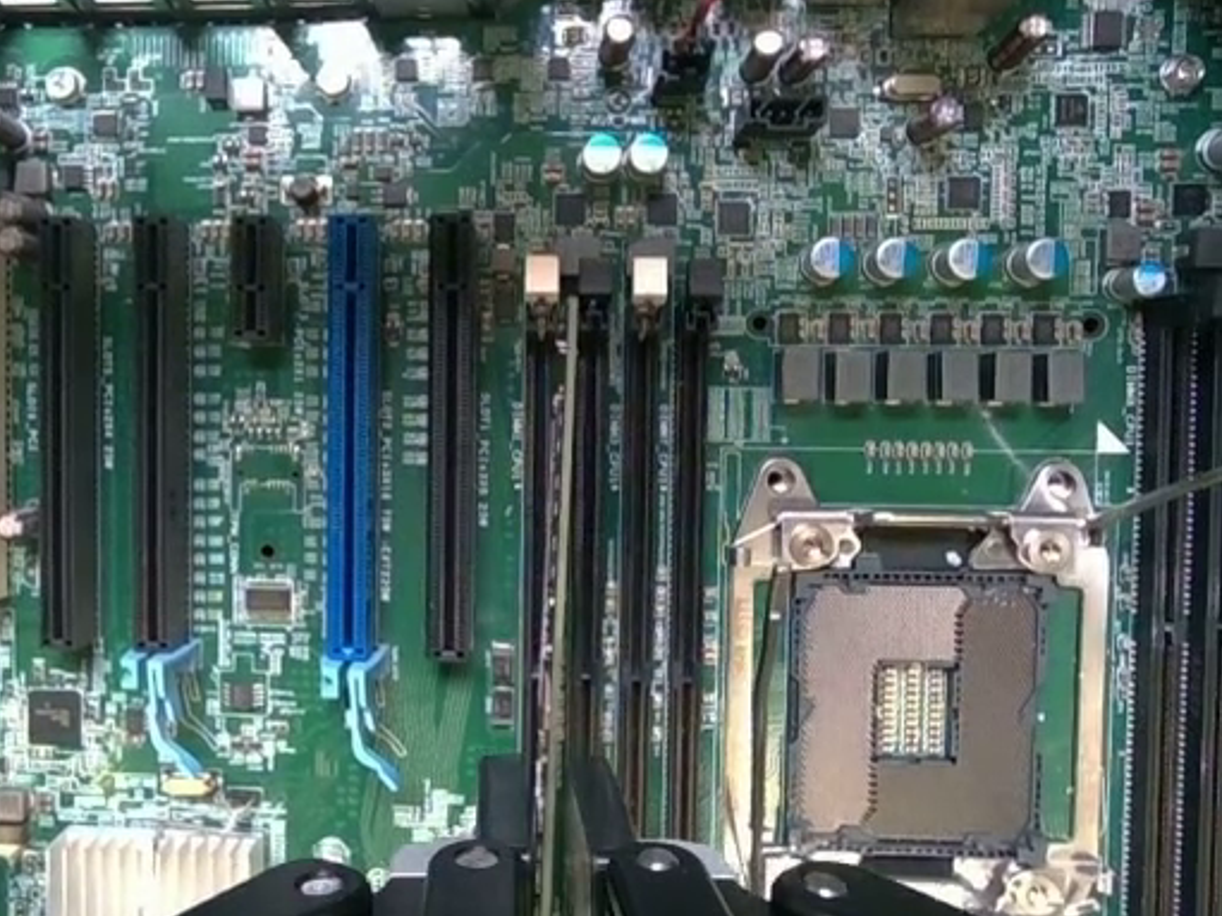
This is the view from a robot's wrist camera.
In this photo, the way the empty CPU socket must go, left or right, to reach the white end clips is left.
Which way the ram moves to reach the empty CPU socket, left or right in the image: right.
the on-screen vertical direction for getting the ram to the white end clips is up
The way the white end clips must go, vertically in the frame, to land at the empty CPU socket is down.
